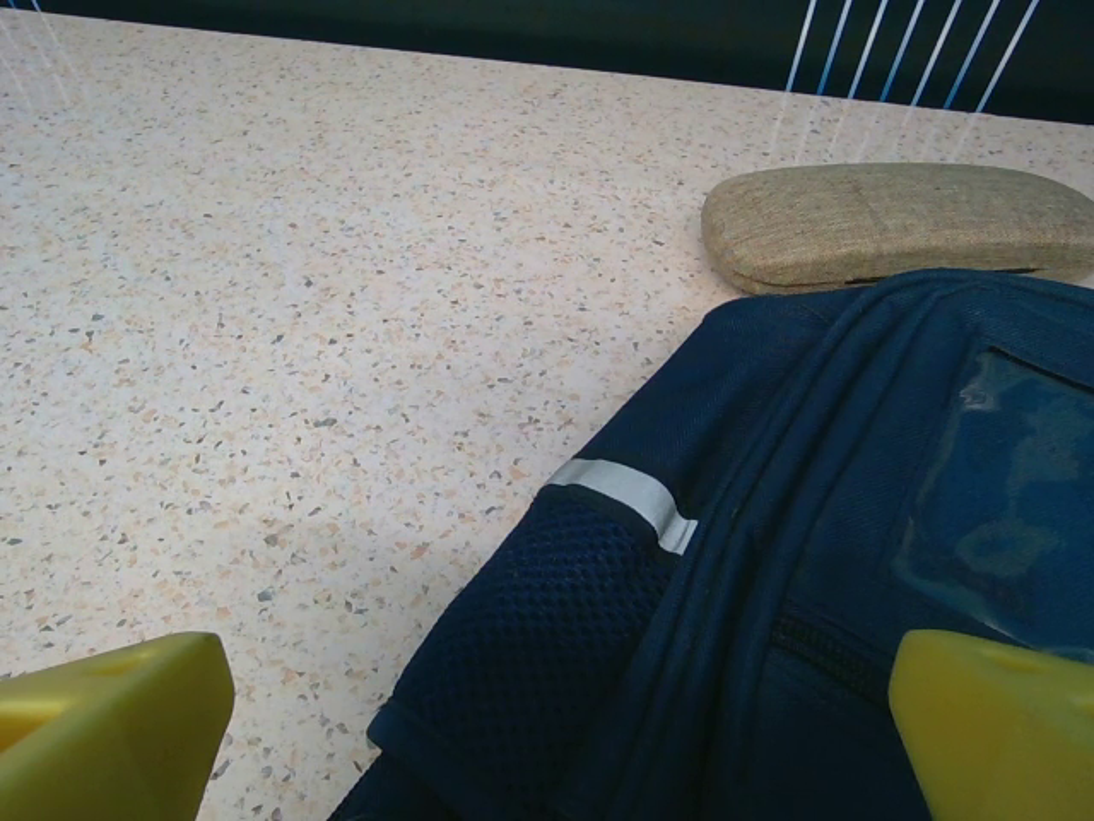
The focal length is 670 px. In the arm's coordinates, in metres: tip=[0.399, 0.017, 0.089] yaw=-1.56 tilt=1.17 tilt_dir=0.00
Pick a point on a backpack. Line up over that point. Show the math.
Backpack: pixel (602, 645)
Going straight down, the gripper lands at: (555, 746)
Gap right in the picture: about 0.010 m
Gap up in the picture: about 0.019 m
Picture right, in the arm's axes = (cos(yaw), sin(yaw)) = (cos(-1.56), sin(-1.56)) = (0.011, -1.000)
Picture up, in the arm's axes = (-sin(yaw), cos(yaw)) = (1.000, 0.011)
Move = gap right * picture right + gap up * picture up = 0.010 * (0.011, -1.000) + 0.019 * (1.000, 0.011) = (0.019, -0.010) m
New position = tip + move = (0.399, 0.017) + (0.019, -0.010) = (0.418, 0.007) m
Length of the move = sqrt(0.019^2 + (-0.010)^2) = 0.021 m
Lined up before the move (within 0.02 m)? 0.021 >= 0.02, so no
